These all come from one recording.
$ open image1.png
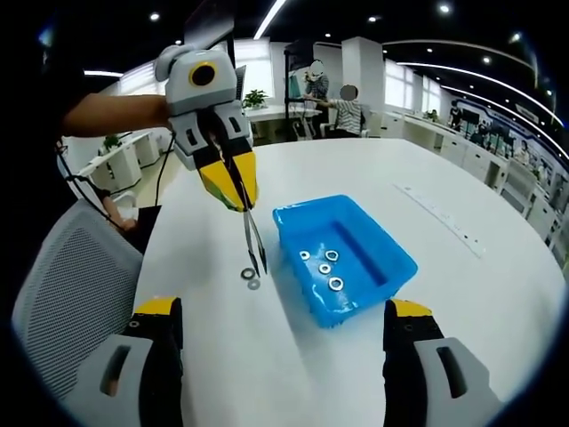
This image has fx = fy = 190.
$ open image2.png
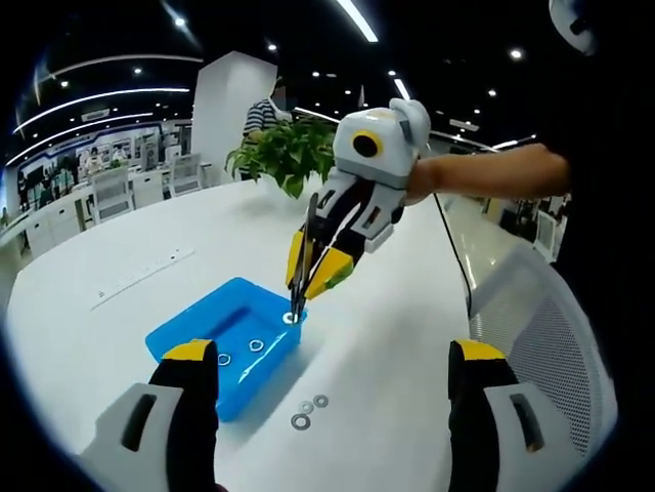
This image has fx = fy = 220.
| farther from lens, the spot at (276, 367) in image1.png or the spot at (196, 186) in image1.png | the spot at (196, 186) in image1.png |
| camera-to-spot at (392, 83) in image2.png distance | 3292 mm |
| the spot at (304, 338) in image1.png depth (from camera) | 166 mm |
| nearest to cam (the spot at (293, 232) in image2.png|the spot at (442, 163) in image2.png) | the spot at (442, 163) in image2.png |
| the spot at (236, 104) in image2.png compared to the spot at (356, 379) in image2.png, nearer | the spot at (356, 379) in image2.png |
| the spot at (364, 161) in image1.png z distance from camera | 559 mm |
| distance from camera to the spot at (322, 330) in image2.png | 286 mm |
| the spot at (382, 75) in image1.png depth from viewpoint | 2902 mm |
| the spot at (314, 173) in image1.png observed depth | 485 mm |
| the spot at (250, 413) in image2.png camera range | 161 mm |
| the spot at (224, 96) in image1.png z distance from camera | 165 mm |
